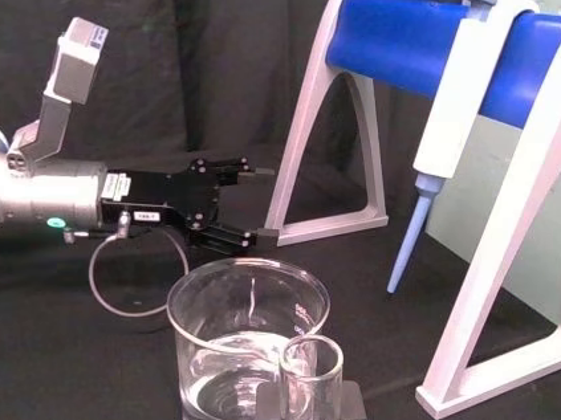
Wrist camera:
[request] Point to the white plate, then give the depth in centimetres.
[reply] I can't tell, because I don't see any white plate.
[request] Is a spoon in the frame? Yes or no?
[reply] No
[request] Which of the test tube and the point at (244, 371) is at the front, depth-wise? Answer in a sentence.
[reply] The test tube is closer to the camera.
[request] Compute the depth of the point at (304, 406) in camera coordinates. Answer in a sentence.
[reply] I'd estimate 13.3cm.
